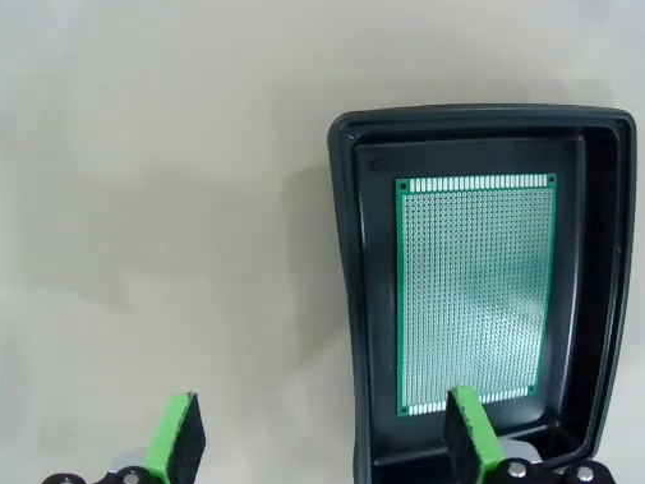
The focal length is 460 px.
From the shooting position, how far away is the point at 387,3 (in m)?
0.18

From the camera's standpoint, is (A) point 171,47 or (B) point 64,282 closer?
(A) point 171,47

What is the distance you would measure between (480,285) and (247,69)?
144 mm

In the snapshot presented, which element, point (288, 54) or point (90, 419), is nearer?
point (288, 54)

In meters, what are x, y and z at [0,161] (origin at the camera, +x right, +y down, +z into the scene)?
(-0.154, -0.040, 0.180)

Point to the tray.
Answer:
(377,331)

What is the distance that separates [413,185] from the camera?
0.646ft

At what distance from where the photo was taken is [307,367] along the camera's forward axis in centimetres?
21.6

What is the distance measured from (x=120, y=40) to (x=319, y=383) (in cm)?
18.5

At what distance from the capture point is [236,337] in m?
0.21

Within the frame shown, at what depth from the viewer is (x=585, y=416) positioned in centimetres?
21.2

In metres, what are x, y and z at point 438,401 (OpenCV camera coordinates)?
(0.061, 0.083, 0.225)

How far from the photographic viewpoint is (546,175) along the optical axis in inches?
7.89

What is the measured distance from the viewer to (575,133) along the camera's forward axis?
192 mm

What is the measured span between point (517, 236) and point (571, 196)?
0.04 m

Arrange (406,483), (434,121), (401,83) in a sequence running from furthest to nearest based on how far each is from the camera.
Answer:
(406,483), (401,83), (434,121)

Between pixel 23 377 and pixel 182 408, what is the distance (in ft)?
0.48

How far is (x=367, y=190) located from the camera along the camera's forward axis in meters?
0.20
